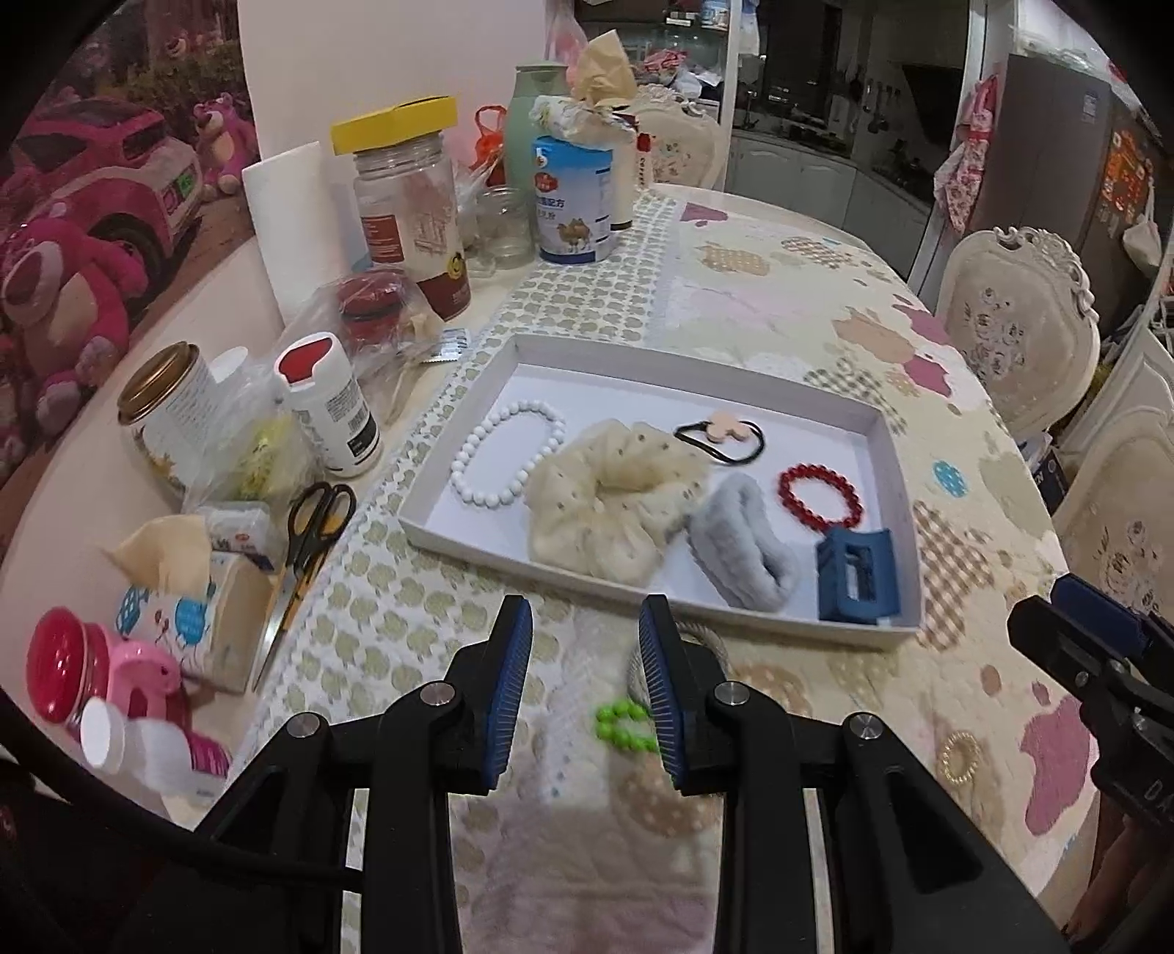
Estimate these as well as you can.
Q: Ignore everything else; how wide is the cream scrunchie at <609, 501>, in centimeters? Round it.
A: Approximately 10 cm.
Q: Depth-wise, which is further back, the cream scrunchie at <609, 501> or the white tray?
A: The white tray.
Q: I want to know how far the blue-and-white can is from the camera. Report lengths in centimeters. Round it.
A: Approximately 45 cm.
